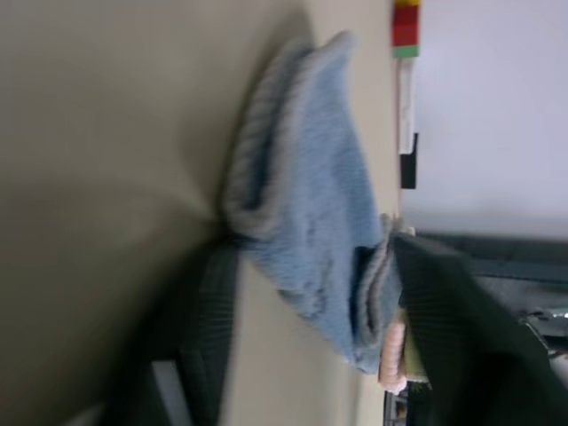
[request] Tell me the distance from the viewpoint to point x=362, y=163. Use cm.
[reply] 18.3 centimetres.
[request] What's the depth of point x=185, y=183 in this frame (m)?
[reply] 0.078 metres.
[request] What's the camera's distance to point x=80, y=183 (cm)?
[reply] 5.9 centimetres.
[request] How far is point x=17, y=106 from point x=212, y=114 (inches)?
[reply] 1.6 inches.
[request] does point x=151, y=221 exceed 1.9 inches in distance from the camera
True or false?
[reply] True.
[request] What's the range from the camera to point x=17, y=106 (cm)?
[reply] 4.9 centimetres.
